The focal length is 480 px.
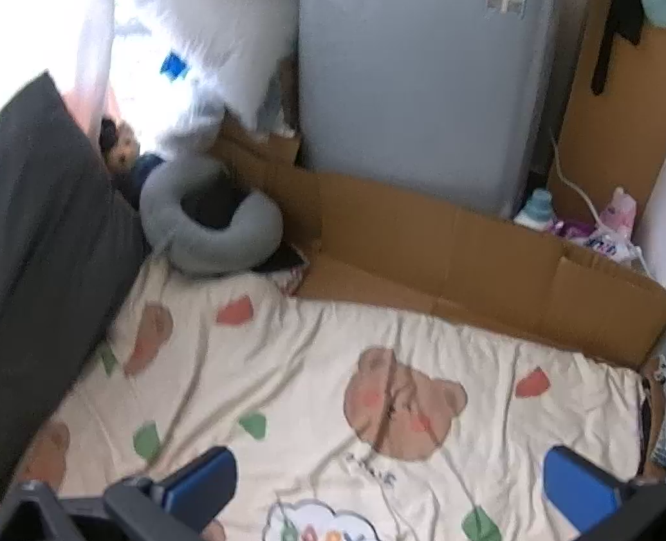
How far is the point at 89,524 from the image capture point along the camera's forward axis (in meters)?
0.077

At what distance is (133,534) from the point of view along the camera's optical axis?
71 mm

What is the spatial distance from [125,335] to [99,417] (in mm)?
151

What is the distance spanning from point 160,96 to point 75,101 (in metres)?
0.145

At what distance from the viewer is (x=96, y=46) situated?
615 millimetres

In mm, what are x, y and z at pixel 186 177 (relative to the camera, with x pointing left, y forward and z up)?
(239, 734, 153)

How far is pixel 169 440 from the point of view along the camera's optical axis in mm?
658

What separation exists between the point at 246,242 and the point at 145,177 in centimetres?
20.6

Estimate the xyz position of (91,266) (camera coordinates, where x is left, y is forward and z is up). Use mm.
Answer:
(392, 692, 13)

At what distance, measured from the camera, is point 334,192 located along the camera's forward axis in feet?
2.739

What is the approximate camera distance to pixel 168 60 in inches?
26.80

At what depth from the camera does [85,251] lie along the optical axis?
68.3 cm

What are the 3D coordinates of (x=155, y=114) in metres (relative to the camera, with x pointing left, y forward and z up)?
(0.298, 0.715, 0.260)

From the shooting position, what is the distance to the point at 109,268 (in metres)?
0.714

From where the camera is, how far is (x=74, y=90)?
0.637 m
